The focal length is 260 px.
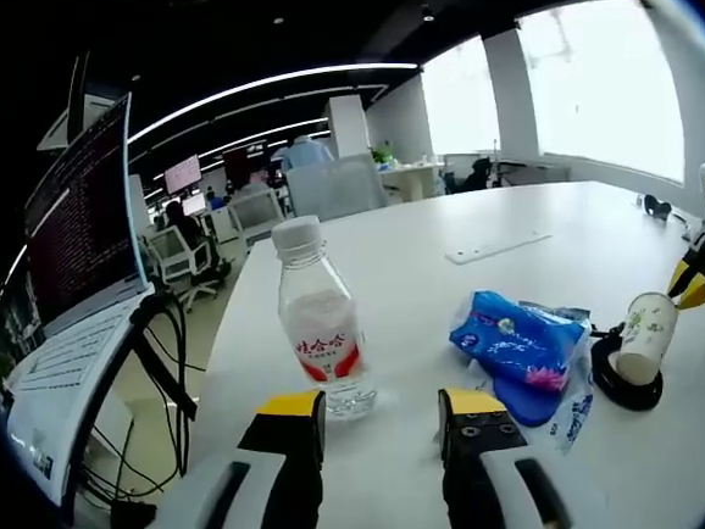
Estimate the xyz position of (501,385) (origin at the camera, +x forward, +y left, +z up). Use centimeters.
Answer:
(18.3, -13.2, -10.7)

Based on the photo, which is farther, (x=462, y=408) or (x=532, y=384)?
(x=532, y=384)

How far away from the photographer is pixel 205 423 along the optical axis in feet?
0.71

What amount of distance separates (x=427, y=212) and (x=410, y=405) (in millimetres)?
709

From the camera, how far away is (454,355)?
250 millimetres

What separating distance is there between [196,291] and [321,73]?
4.12 metres

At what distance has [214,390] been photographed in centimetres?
26.7

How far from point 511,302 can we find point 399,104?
18.635 ft

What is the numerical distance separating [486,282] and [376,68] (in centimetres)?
506.7

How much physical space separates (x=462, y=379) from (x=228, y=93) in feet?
14.43

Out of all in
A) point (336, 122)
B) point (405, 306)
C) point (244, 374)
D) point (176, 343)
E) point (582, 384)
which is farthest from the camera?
point (336, 122)

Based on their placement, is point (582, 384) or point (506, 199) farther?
point (506, 199)

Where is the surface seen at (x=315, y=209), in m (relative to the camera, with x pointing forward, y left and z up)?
(1.168, 0.173, 0.256)

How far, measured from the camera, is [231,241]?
4757 mm

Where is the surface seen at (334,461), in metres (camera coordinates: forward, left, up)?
(0.167, 0.018, -0.161)

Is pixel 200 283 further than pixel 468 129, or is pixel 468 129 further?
pixel 468 129

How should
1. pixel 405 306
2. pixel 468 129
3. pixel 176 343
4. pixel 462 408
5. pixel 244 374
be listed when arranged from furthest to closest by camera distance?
pixel 468 129 > pixel 176 343 > pixel 405 306 > pixel 244 374 > pixel 462 408

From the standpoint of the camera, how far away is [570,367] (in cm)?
15.0

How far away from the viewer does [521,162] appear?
2.31 meters

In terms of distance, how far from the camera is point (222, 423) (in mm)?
216

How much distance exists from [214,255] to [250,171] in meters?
1.11

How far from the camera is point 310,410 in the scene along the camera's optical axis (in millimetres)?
88

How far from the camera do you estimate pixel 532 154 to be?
2.19 meters
